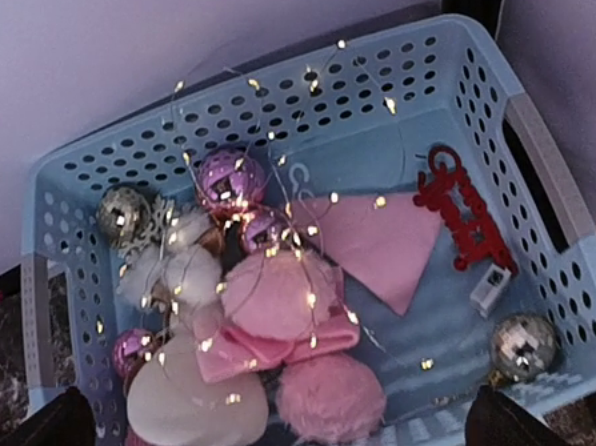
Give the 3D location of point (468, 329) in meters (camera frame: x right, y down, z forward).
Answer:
(0.100, 0.063, 0.251)

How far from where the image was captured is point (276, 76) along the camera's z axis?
0.25 metres

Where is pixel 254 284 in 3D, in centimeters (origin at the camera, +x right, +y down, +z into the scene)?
(-2.3, 3.2, 23.5)

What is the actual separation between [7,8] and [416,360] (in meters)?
0.29

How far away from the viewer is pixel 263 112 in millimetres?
273

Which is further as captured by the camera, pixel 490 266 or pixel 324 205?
pixel 324 205

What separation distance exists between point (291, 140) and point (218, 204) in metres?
0.07

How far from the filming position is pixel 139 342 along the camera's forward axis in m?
0.26

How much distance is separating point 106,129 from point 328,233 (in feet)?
0.49

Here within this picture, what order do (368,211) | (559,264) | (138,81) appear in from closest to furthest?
(559,264)
(138,81)
(368,211)

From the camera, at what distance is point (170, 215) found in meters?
0.31

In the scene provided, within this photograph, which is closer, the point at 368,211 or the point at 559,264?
the point at 559,264

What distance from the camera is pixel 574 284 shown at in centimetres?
19.4

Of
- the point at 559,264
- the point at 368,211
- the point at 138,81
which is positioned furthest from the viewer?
the point at 368,211

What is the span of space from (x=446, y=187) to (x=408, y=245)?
47mm

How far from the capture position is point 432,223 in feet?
0.89

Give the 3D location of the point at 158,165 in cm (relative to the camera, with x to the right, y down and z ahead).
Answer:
(-9.3, -3.8, 29.3)

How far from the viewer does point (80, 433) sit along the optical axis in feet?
0.29

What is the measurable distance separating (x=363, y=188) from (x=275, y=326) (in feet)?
0.37

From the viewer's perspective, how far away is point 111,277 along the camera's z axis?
30.7 centimetres

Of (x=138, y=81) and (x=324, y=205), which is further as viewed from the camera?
(x=324, y=205)

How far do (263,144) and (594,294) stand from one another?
219 mm

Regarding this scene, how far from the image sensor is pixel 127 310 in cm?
29.5
